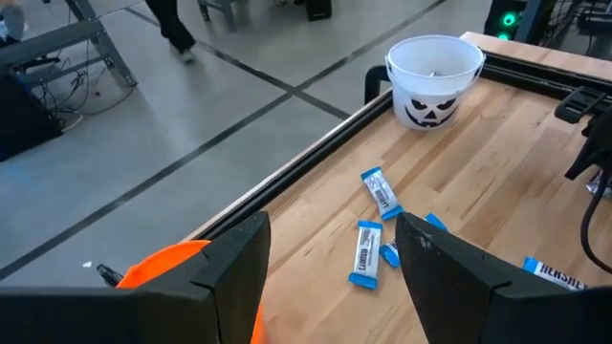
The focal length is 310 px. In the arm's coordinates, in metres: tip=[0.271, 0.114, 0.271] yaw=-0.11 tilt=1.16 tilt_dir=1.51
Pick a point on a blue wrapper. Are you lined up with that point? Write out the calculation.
Blue wrapper: pixel (389, 208)
Going straight down, the gripper lands: below the picture
Error right in the picture ~ 0.076 m
Error up in the picture ~ 0.218 m
Picture right, in the arm's axes = (cos(yaw), sin(yaw)) = (cos(-0.11), sin(-0.11)) = (0.994, -0.110)
Picture up, in the arm's axes = (-sin(yaw), cos(yaw)) = (0.110, 0.994)
Move = error right * picture right + error up * picture up = 0.076 * (0.994, -0.110) + 0.218 * (0.110, 0.994) = (0.100, 0.208) m
Target = tip + move = (0.271, 0.114) + (0.100, 0.208) = (0.371, 0.322) m
Distance to move = sqrt(0.100**2 + 0.208**2) = 0.231 m
Lined up (within 0.02 m)? 0.231 >= 0.02, so no
